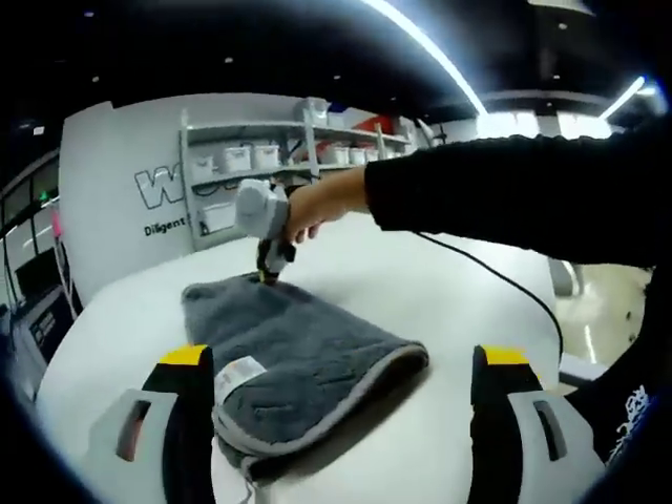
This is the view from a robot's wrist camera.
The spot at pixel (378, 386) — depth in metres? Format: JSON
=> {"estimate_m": 0.15}
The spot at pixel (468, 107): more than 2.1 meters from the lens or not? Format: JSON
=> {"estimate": true}
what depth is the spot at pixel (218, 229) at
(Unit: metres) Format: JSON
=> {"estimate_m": 2.16}
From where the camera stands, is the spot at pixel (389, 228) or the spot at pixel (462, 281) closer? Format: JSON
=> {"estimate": "spot at pixel (389, 228)"}
